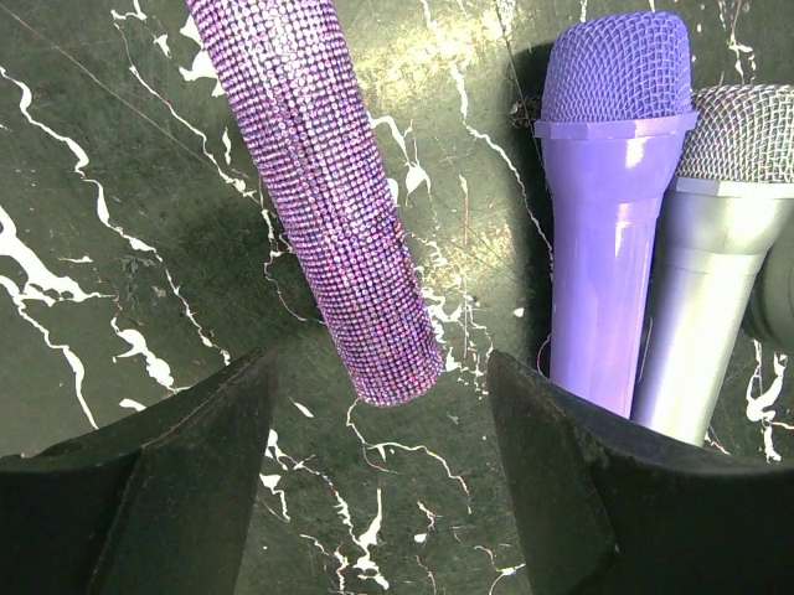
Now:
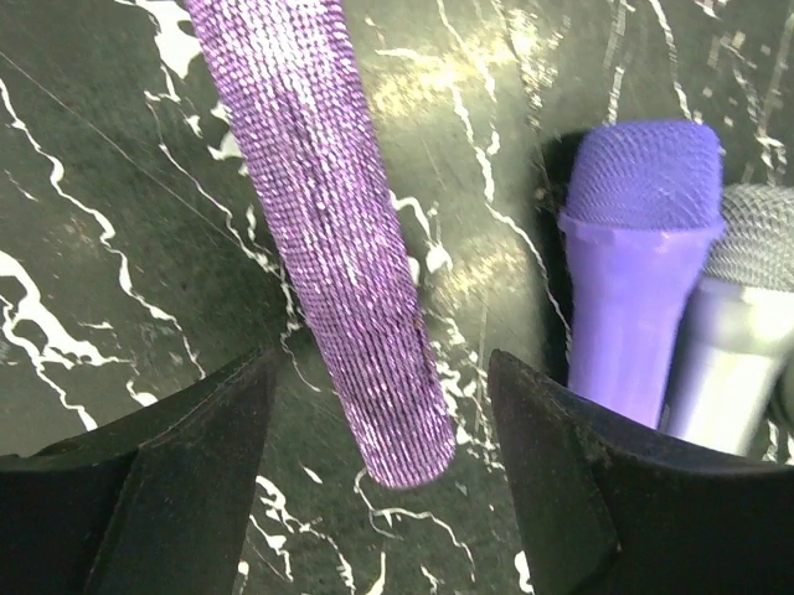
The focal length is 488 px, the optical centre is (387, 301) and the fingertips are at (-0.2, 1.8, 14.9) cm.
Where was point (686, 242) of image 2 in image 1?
[660, 130]
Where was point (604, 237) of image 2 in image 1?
[578, 132]
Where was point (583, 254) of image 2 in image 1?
[558, 156]
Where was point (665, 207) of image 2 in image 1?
[637, 97]
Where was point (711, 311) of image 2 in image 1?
[688, 212]
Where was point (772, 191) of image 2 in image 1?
[745, 87]
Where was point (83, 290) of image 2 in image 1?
[60, 223]
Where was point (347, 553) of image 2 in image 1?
[343, 490]
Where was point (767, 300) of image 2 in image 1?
[743, 194]
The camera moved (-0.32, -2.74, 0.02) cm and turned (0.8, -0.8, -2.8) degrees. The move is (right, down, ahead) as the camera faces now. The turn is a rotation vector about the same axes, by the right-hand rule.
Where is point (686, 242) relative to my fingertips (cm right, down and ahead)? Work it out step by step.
In image 1: (660, 130)
Lens distortion: small
Corrected for the turn = (660, 130) rotated by (-0.8, 0.8, 2.8) degrees = (676, 150)
Disparity in y = 150 - 242 = -92 px
Pixels from centre = 150 - 301 = -151 px
Depth = (focal length × move down - pixels from centre × move ahead) / disparity = (488 × (-2.74) - (-151) × 0.02) / (-92) = (-1337.12 - (-3.02)) / (-92) = -1334.1 / (-92) = 14.5 cm
Right of the camera ≈ 9.0 cm
Down from the camera ≈ -1.8 cm
From the fingertips = (right, down, depth) - fingertips = (9.0, -1.8, 14.5) - (-0.2, 1.8, 14.9) = (9.2, -3.6, -0.4) cm
Between the fingers? no
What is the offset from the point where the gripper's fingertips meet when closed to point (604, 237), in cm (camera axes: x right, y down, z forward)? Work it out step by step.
In image 1: (578, 132)
Lens distortion: small
Corrected for the turn = (578, 132) rotated by (-0.8, 0.8, 2.8) degrees = (593, 148)
Disparity in y = 148 - 237 = -89 px
Pixels from centre = 148 - 301 = -153 px
Depth = (focal length × move down - pixels from centre × move ahead) / disparity = (488 × (-2.74) - (-153) × 0.02) / (-89) = (-1337.12 - (-3.06)) / (-89) = -1334.06 / (-89) = 15.0 cm
Right of the camera = (x - centre x) × depth / focal length = (604 - 387) × 15.0 / 488 = 6.7 cm
Down from the camera = (y - centre y) × depth / focal length = (237 - 301) × 15.0 / 488 = -2.0 cm
From the fingertips = (right, down, depth) - fingertips = (6.7, -2.0, 15.0) - (-0.2, 1.8, 14.9) = (6.9, -3.8, 0.1) cm
Between the fingers? no
